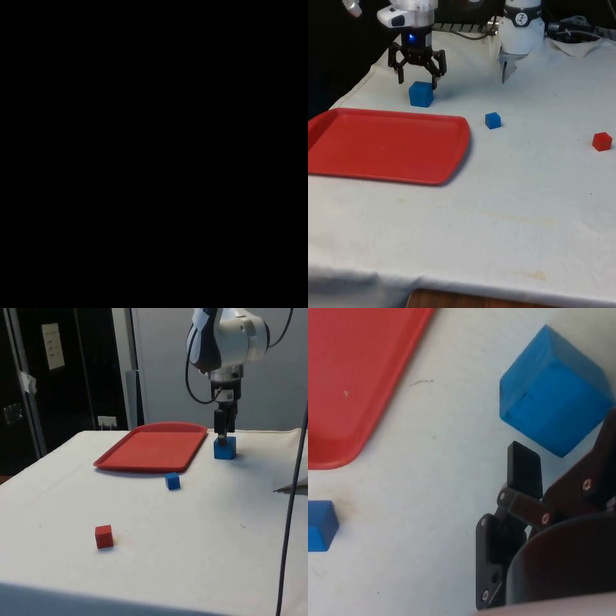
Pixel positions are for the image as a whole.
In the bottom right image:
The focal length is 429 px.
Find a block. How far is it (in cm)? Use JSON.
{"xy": [554, 401], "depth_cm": 23.9}
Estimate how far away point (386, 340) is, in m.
0.26
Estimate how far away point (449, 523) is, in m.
0.36
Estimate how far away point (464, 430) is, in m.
0.31
